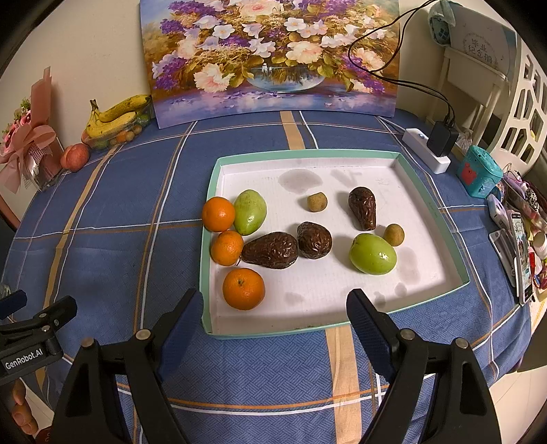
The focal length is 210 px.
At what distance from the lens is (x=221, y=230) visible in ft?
0.67

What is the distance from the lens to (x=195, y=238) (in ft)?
0.78

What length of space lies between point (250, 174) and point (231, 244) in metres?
0.13

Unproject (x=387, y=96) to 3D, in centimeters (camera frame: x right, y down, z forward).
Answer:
(27.5, -31.0, 39.5)

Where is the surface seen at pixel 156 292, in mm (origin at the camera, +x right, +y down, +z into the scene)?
(-129, 75, 198)

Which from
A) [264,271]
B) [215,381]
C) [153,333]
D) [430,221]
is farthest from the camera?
[430,221]

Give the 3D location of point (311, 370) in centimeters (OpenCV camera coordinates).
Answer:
(3.4, 13.1, 15.2)

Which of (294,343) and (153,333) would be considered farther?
(294,343)

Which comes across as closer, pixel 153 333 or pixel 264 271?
pixel 153 333

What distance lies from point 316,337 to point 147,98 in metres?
0.56

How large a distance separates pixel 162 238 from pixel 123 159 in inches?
10.57

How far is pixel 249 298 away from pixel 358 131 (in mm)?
375

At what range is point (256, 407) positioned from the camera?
13.1 centimetres

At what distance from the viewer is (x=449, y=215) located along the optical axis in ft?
0.82

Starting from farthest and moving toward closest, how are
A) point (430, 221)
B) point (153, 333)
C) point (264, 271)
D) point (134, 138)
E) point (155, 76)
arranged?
point (134, 138)
point (155, 76)
point (430, 221)
point (264, 271)
point (153, 333)

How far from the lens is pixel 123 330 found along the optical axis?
167 mm

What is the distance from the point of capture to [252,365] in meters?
0.16

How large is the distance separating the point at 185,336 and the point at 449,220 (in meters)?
0.36

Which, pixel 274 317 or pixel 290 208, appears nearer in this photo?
pixel 274 317

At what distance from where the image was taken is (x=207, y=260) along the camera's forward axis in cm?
19.8

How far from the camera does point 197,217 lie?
0.840ft

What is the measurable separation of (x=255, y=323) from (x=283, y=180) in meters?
0.19

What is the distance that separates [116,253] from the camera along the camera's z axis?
226 millimetres
